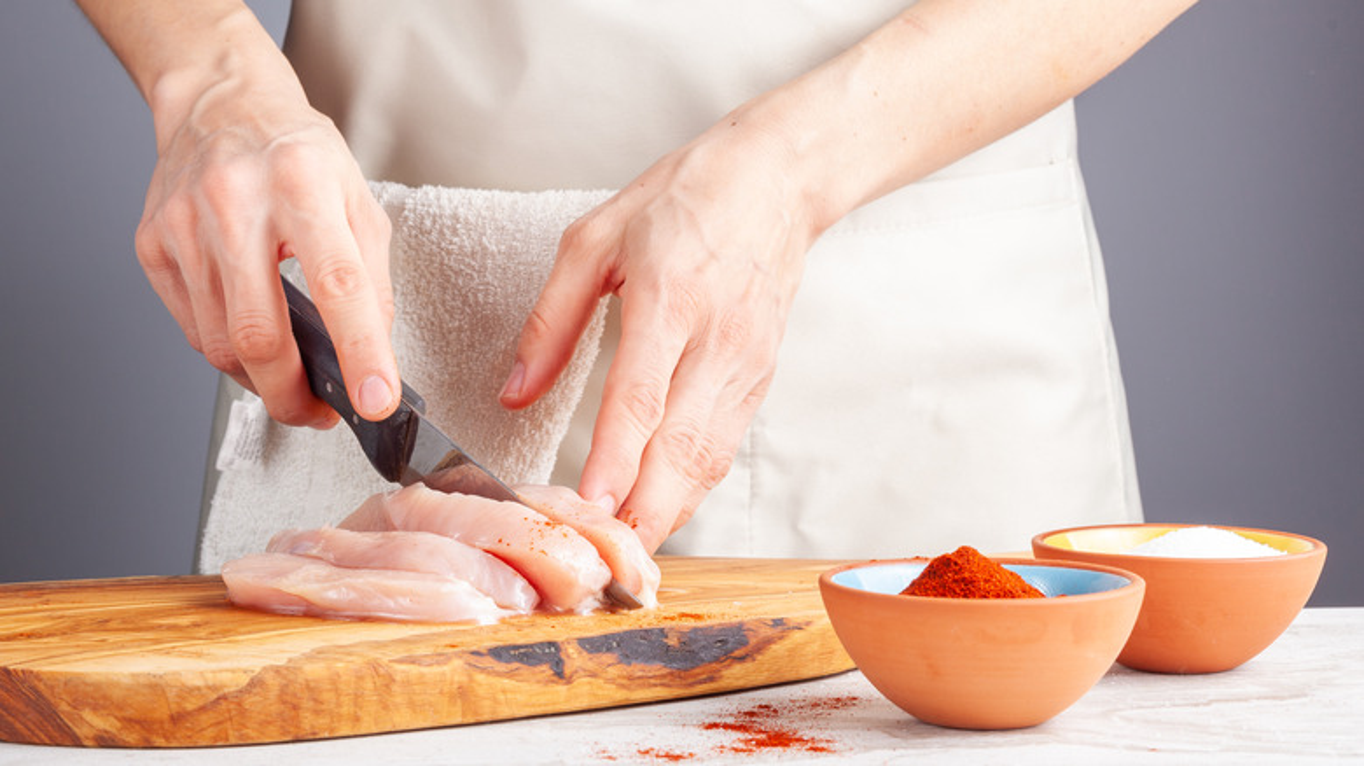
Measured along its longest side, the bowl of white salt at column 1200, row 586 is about 10.9cm.
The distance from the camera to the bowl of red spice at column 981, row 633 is 71.7cm.
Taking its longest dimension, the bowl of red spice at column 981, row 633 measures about 10.4cm.
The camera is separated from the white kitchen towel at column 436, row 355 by 109.0cm.
